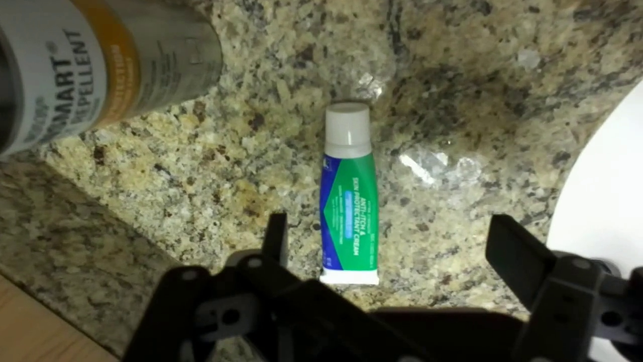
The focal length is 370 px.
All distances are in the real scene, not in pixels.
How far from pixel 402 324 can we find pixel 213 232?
17.8cm

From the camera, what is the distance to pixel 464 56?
0.18 metres

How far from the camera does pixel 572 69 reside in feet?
0.57

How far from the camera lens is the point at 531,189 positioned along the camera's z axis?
198mm

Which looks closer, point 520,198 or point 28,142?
point 28,142

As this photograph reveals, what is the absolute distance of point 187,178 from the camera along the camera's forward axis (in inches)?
9.15

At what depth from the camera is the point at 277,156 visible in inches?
8.55

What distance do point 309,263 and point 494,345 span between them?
0.532 feet

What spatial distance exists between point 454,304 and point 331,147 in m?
0.13

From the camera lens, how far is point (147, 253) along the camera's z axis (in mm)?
242

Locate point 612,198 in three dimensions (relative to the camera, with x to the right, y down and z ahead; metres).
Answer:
(0.151, 0.008, 0.192)

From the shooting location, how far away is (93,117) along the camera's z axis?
0.12m

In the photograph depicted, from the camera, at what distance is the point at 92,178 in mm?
246

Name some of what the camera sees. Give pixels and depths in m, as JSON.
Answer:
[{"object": "tube", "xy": [350, 216], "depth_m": 0.207}, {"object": "spray can", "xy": [113, 66], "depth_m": 0.121}]

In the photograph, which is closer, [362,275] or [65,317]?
[65,317]

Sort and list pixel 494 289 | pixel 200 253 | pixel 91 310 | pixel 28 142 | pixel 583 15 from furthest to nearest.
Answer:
pixel 200 253 → pixel 494 289 → pixel 91 310 → pixel 583 15 → pixel 28 142

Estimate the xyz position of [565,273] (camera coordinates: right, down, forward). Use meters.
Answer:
(0.072, 0.027, 0.109)
